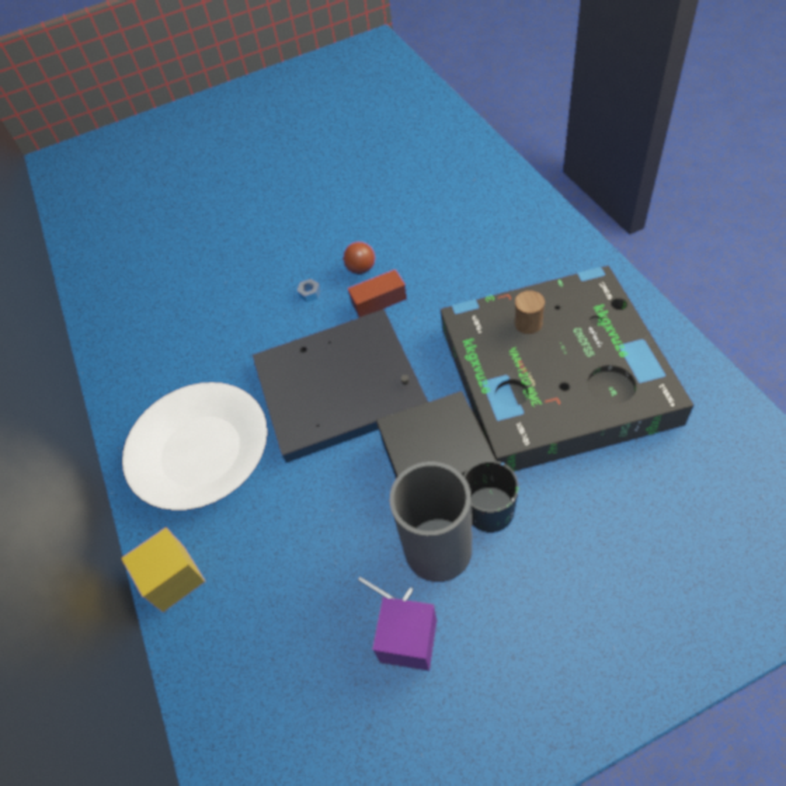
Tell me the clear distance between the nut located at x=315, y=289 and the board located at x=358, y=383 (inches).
2.8 in
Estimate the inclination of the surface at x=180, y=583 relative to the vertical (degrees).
0°
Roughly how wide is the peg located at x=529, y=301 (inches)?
1.2 in
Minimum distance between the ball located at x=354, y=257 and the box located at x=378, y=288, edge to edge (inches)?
1.1 in
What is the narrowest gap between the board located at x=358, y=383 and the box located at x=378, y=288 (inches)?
0.5 in
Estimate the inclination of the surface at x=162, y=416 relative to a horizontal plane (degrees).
31°
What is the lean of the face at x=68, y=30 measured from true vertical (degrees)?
0°
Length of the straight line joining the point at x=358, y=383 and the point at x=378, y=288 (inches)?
5.5 in
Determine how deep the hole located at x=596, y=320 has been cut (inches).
0.2 in
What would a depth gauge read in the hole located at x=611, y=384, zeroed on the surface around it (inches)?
0.5 in
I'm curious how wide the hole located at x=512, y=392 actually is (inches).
1.4 in
